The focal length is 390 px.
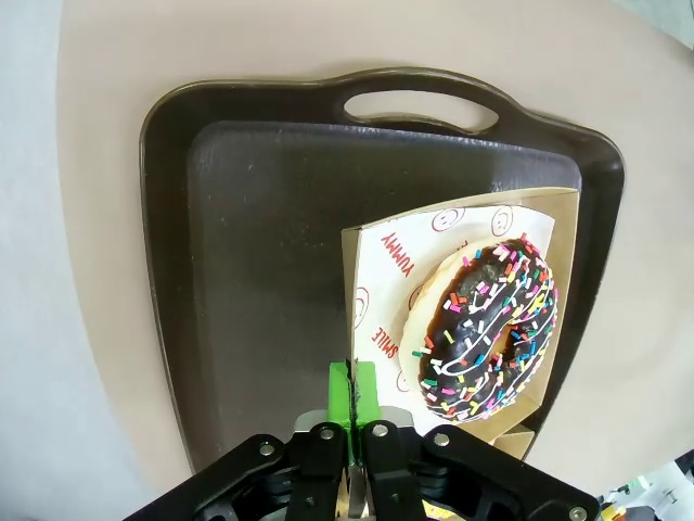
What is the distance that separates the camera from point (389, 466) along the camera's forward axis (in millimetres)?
85

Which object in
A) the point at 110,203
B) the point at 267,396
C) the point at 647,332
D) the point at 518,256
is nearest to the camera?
the point at 518,256

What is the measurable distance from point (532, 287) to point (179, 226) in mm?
186

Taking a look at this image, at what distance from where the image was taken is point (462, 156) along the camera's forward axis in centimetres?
21.9

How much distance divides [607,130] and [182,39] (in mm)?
278

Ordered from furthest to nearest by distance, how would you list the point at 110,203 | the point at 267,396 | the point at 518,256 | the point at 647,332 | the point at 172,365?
1. the point at 647,332
2. the point at 267,396
3. the point at 172,365
4. the point at 110,203
5. the point at 518,256

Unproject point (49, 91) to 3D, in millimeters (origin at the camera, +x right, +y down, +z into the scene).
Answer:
(-180, -106, 172)

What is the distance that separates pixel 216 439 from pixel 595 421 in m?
0.38

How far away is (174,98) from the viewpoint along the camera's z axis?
6.65 inches

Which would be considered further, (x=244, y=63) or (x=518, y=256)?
(x=244, y=63)

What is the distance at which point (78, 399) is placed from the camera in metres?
0.26

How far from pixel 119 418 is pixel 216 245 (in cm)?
17.9

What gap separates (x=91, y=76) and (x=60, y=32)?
1.68 inches

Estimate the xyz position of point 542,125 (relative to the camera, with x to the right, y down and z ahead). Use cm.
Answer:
(11.1, -8.0, 19.4)

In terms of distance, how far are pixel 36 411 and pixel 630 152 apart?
0.54m

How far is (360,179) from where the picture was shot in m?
0.22

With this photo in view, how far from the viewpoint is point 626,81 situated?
209mm

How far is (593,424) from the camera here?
348 millimetres

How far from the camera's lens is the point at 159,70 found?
7.10 inches

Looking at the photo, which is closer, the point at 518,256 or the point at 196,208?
the point at 518,256

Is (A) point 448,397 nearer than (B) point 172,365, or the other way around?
(A) point 448,397

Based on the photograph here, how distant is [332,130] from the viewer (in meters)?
0.20

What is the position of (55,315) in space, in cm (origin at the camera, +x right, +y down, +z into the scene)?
(-20.8, 3.5, 22.6)
